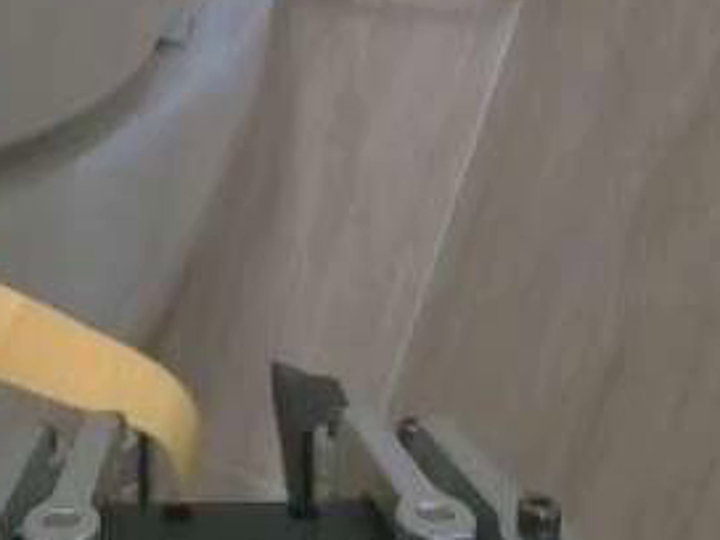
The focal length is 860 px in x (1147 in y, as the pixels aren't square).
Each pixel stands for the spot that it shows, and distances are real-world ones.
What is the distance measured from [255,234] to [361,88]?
13.7 centimetres

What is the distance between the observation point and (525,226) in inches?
28.88

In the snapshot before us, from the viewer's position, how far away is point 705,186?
0.521 meters

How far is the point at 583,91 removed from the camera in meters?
0.695

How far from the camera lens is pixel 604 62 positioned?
0.673m

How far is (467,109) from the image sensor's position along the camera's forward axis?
0.771 metres

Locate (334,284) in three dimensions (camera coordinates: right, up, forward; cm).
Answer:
(-2.7, -1.0, 78.9)

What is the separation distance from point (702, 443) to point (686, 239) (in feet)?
0.311

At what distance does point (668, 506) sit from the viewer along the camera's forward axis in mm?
481

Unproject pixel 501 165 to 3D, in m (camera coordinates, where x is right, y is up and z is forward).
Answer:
(0.118, 0.070, 0.782)

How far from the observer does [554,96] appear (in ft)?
2.445

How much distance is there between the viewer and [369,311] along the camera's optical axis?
2.614 ft

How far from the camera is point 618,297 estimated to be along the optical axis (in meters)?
0.578

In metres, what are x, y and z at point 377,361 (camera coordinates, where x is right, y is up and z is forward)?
(0.010, -0.061, 0.807)
